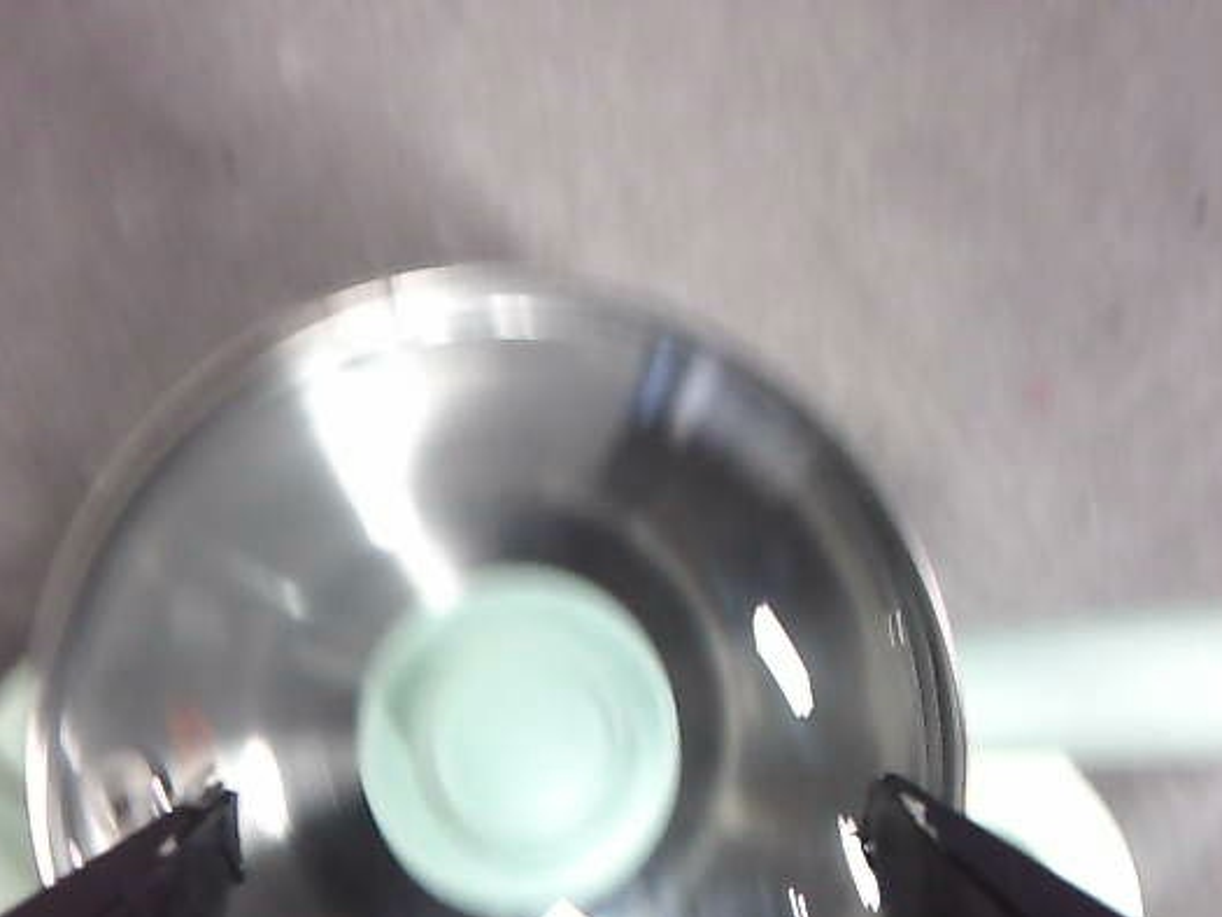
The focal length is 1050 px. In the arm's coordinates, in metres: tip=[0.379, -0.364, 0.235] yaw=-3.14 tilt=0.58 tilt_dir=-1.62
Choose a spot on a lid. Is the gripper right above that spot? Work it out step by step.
Lid: pixel (550, 645)
Going straight down, the gripper lands at: (558, 812)
Error right in the image ~ -0.001 m
Error up in the image ~ 0.022 m
Image right, in the arm's axes = (cos(yaw), sin(yaw)) = (cos(-3.14), sin(-3.14)) = (-1.000, -0.002)
Image up, in the arm's axes = (-sin(yaw), cos(yaw)) = (0.002, -1.000)
Move = error right * image right + error up * image up = -0.001 * (-1.000, -0.002) + 0.022 * (0.002, -1.000) = (0.001, -0.022) m
Target = tip + move = (0.379, -0.364) + (0.001, -0.022) = (0.380, -0.386) m
Length of the move = sqrt(0.001**2 + (-0.022)**2) = 0.022 m
Lined up (within 0.02 m)? 0.022 >= 0.02, so no
